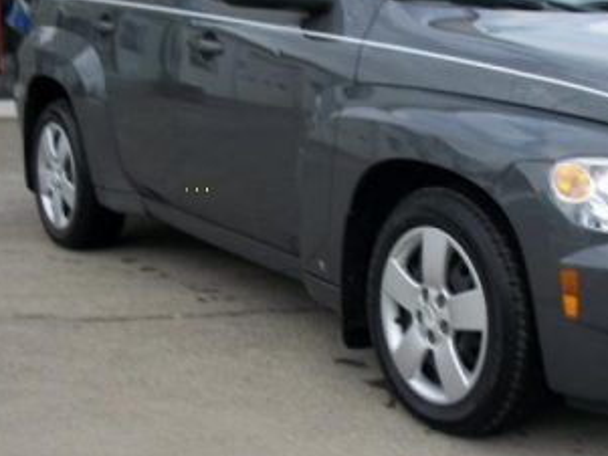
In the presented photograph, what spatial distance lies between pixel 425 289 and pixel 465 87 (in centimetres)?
64

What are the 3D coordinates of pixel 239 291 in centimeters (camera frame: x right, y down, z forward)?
(-29, 29, 563)

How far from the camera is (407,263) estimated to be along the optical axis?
12.8 feet

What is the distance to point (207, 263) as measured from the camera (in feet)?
20.3

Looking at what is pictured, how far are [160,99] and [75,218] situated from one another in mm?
1198

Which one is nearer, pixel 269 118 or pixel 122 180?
pixel 269 118

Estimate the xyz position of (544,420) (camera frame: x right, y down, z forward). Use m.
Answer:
(0.78, 0.63, 3.93)

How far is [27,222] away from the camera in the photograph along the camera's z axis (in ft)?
23.7

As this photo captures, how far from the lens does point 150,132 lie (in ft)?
17.5

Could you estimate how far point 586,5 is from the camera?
4.38 meters

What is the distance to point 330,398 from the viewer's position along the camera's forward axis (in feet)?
13.7

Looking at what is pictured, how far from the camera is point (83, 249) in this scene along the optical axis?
6355 millimetres

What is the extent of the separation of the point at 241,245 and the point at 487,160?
1582mm

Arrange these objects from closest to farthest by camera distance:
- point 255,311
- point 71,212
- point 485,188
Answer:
point 485,188 < point 255,311 < point 71,212

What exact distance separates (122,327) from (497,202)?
2.07 meters

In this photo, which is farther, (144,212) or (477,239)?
(144,212)

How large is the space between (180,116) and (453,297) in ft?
5.91

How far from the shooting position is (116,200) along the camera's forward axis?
5.80m

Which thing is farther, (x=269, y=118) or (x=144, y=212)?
(x=144, y=212)

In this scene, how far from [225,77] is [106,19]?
1152mm

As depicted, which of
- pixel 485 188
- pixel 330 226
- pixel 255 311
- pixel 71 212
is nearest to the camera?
pixel 485 188

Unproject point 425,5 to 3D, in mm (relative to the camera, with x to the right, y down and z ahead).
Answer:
(409, -752, 4147)

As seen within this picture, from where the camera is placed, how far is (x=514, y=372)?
3507mm
